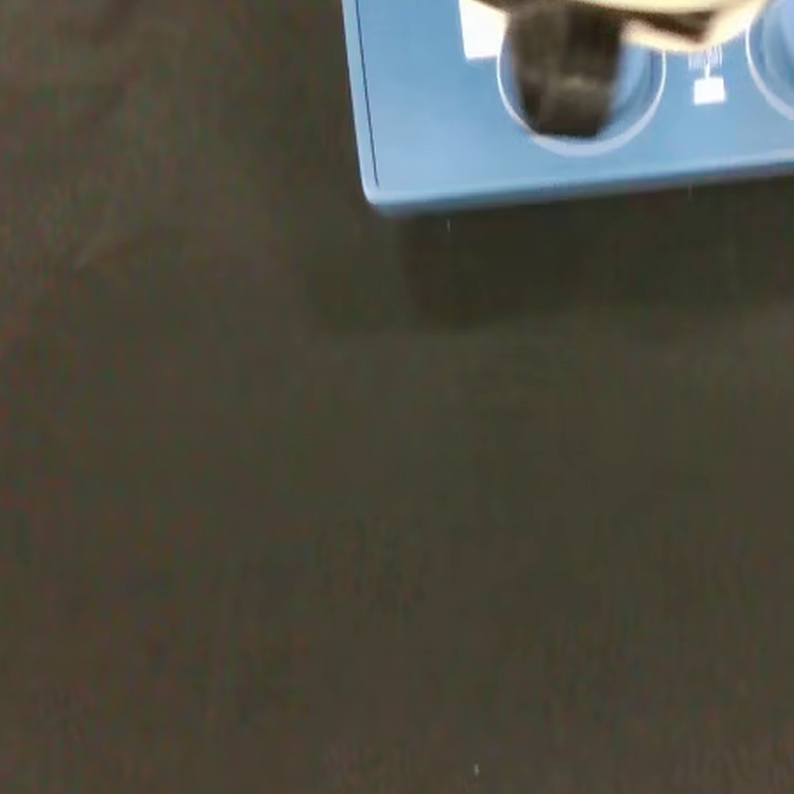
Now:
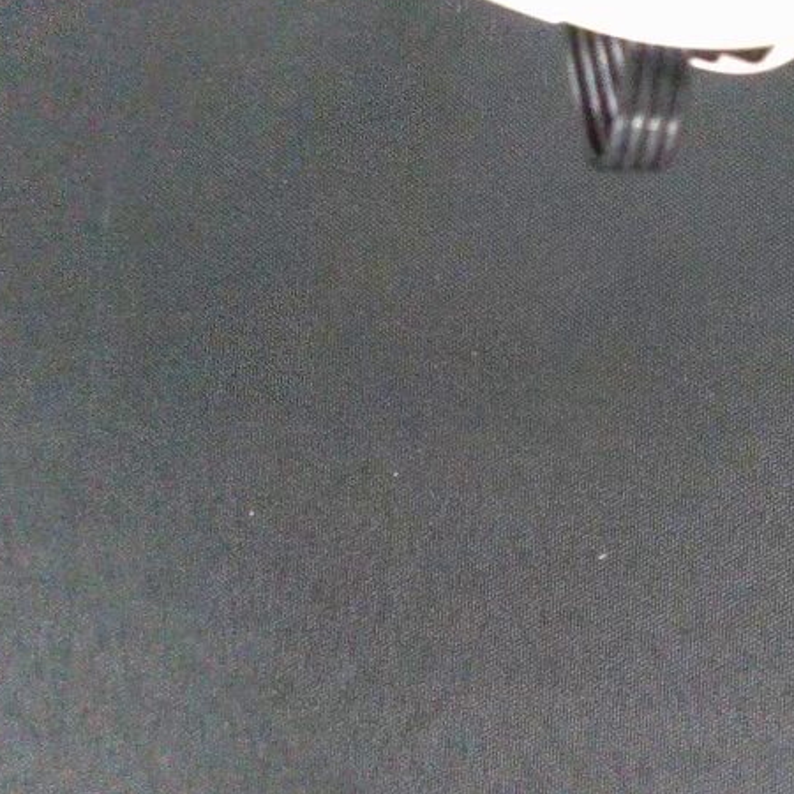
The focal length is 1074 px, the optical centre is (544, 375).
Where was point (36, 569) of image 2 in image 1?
out of view
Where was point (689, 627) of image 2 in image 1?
out of view
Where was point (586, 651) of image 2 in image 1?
out of view
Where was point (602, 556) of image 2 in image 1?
out of view
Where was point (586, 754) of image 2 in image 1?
out of view
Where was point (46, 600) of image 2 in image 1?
out of view
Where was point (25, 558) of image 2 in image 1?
out of view
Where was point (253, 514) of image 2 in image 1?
out of view
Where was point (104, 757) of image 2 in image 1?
out of view
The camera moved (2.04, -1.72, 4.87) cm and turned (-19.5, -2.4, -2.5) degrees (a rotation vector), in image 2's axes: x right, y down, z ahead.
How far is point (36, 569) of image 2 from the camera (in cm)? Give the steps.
In image 1: out of view, so can't triangulate
Depth by eye ≈ 22.0 cm
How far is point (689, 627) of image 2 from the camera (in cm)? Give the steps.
In image 1: out of view, so can't triangulate
Depth by eye ≈ 21.1 cm
